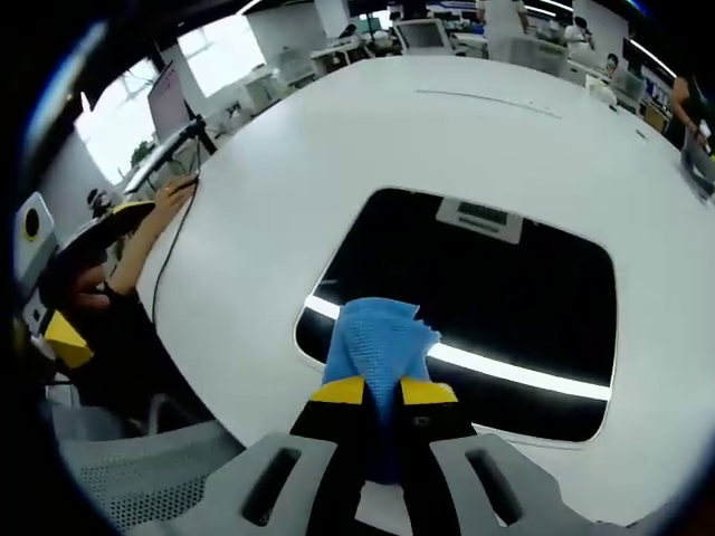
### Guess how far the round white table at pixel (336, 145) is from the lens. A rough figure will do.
0.28 meters

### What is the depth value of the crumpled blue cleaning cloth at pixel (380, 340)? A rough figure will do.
0.11 meters

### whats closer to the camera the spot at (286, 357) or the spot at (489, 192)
the spot at (286, 357)

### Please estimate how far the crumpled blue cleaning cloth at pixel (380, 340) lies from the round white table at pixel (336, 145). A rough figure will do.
0.27 meters

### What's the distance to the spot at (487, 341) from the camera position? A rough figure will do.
0.12 meters

